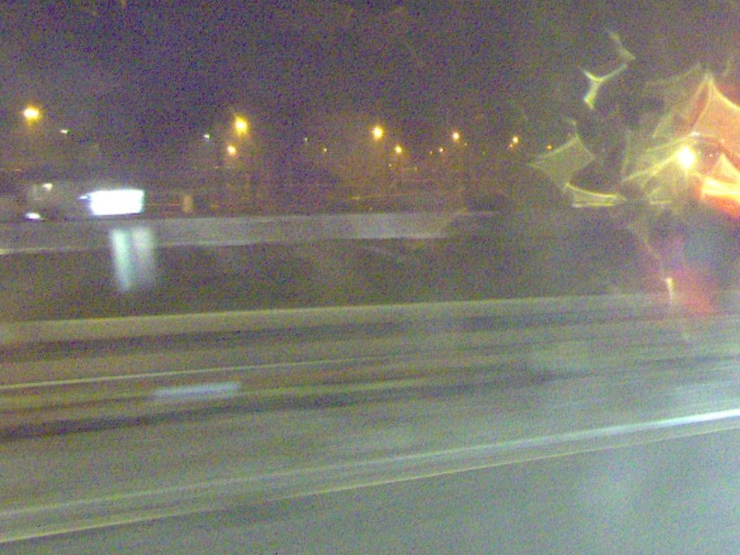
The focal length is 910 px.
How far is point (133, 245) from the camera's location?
10.1 m

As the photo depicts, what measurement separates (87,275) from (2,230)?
9.70 feet

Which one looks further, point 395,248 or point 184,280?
point 395,248

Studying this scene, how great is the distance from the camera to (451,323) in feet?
19.6

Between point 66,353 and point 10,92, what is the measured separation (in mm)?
6644

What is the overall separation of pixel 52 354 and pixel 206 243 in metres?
4.95

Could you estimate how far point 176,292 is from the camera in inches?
372

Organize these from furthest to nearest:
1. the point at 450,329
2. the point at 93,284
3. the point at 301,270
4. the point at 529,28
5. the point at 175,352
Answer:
the point at 301,270 > the point at 93,284 > the point at 529,28 > the point at 450,329 > the point at 175,352

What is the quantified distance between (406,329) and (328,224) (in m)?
4.97

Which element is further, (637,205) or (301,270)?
(637,205)

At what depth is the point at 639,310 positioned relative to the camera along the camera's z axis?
659cm

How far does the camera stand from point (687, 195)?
12.9m

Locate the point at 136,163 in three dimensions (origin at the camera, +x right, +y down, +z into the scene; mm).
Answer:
(-2384, -1162, 9869)

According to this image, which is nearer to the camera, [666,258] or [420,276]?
[420,276]

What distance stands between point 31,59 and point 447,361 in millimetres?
7258

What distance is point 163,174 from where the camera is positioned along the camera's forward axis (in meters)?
10.1

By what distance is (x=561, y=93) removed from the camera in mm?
7021

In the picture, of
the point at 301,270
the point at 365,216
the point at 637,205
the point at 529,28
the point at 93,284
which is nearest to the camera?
the point at 529,28

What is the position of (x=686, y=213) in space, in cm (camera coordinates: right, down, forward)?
(458, -87, 1260)

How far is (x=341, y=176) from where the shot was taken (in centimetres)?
1296

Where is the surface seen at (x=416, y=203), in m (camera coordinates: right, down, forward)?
(1.82, -2.68, 34.39)

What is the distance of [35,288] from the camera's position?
8.89 metres

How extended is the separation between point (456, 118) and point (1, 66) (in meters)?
9.30
